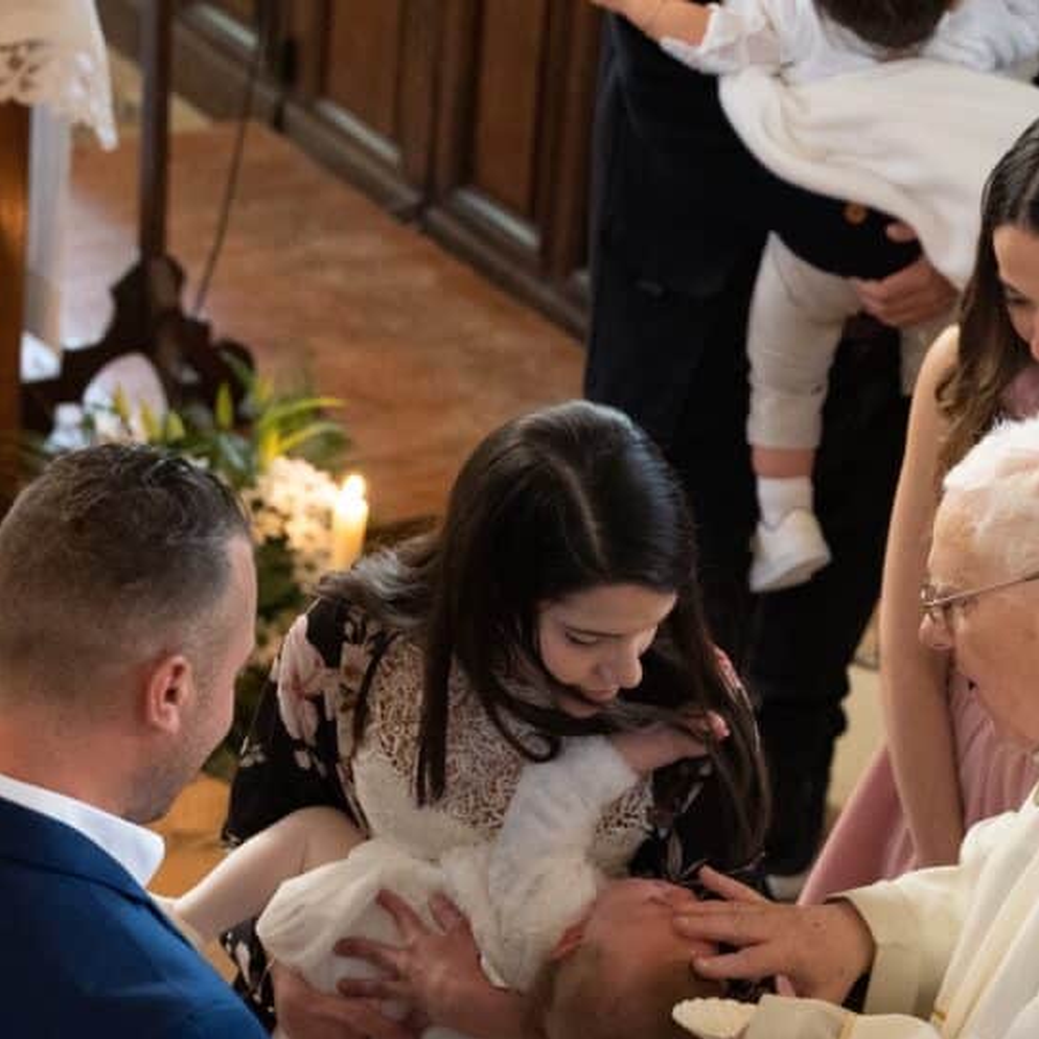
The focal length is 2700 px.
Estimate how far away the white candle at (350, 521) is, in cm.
498.8
